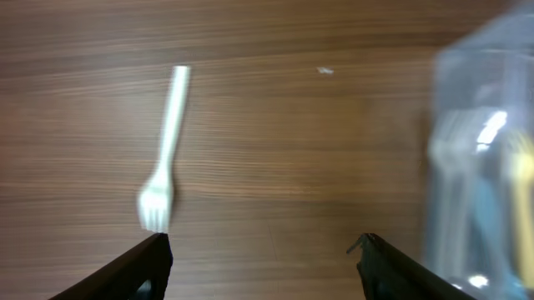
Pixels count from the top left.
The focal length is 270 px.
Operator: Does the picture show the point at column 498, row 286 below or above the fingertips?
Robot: The point at column 498, row 286 appears below the fingertips in the picture.
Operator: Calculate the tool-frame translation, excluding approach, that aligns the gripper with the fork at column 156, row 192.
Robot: To center the fork at column 156, row 192 on the tool axis, the gripper moves 11.1 centimeters to the left and 8.4 centimeters down.
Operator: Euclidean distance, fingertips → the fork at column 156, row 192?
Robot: The fingertips are 20.6 centimeters from the fork at column 156, row 192.
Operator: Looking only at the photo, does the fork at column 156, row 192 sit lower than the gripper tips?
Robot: No.
